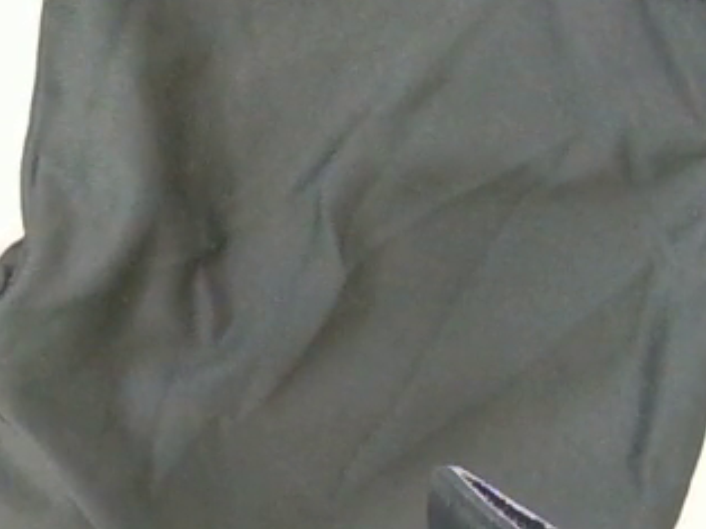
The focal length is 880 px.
Seen from the camera, which is farther off, the spot at [30, 266] or the spot at [471, 151]? The spot at [471, 151].
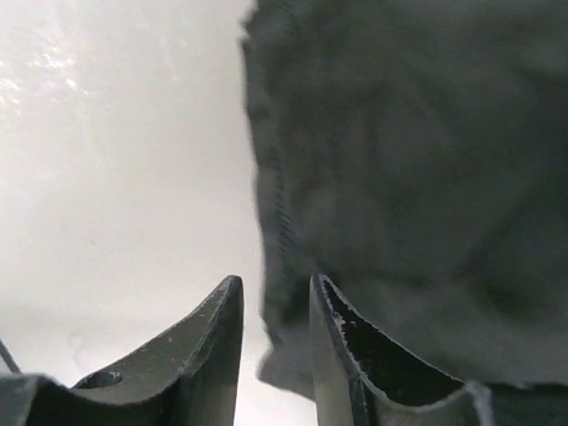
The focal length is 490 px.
Seen from the camera, which is farther off, the spot at [205, 191] or the spot at [205, 332]? The spot at [205, 191].
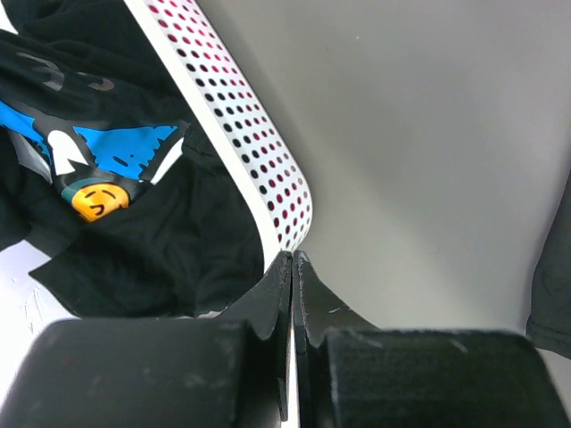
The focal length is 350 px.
Seen from the camera, which is farther off, the spot at [414, 308] or the spot at [508, 164]? The spot at [414, 308].
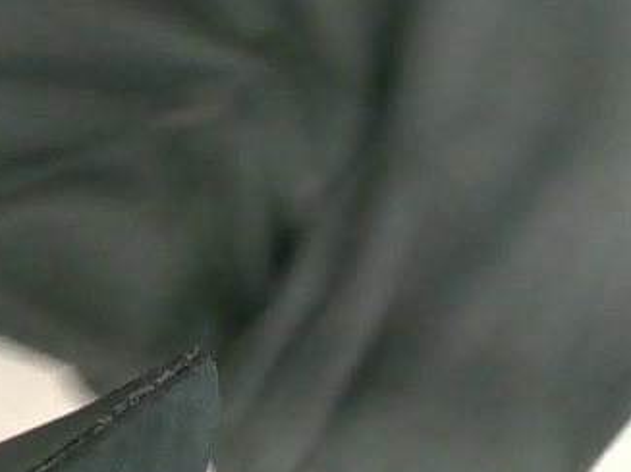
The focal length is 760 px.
Seen from the camera, which is farther off, the spot at [136, 133] or the spot at [574, 361]? The spot at [574, 361].
